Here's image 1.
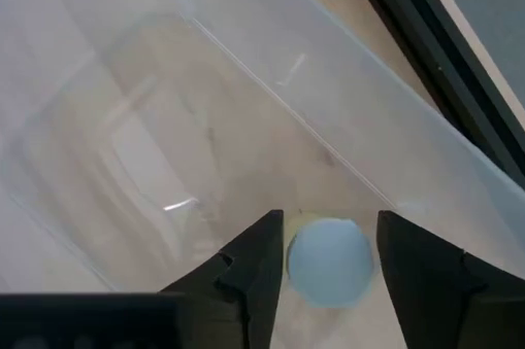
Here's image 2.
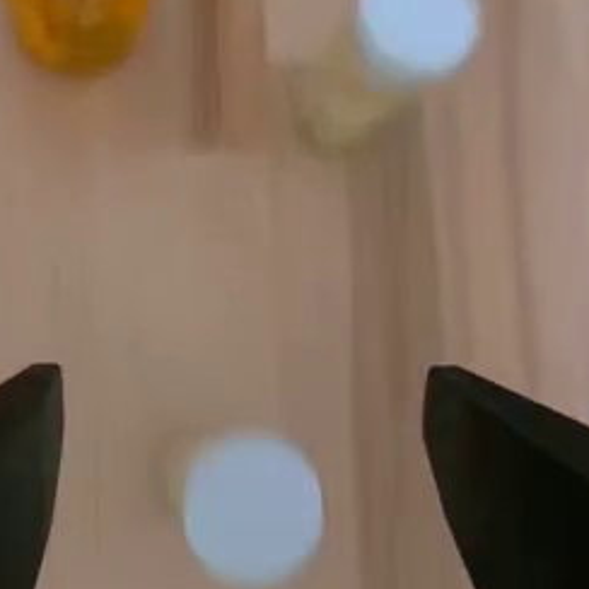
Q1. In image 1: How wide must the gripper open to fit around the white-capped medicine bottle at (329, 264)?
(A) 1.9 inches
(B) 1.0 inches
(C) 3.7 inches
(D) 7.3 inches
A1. (B)

